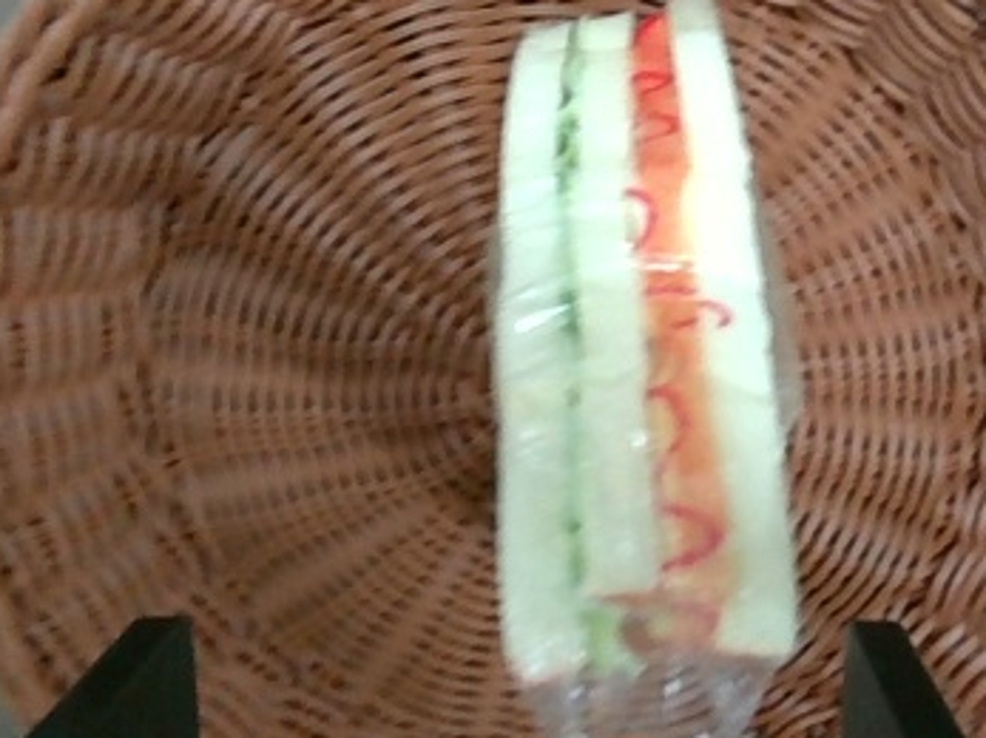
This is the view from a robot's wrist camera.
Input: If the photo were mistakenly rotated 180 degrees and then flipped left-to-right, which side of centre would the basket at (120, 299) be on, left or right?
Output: left
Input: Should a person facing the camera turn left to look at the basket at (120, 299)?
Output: no
